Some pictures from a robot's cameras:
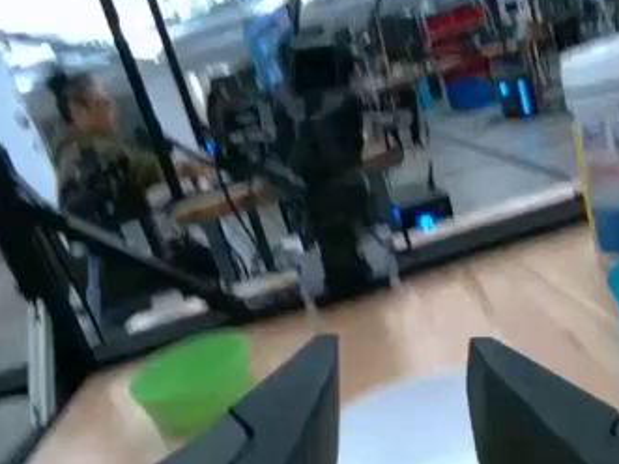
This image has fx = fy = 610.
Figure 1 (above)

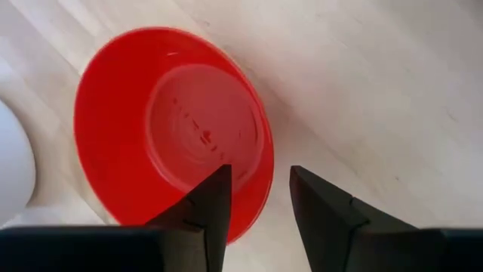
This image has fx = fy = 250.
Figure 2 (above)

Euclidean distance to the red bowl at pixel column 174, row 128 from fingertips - 8.2cm
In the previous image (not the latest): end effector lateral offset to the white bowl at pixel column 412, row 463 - Right: 2.7cm
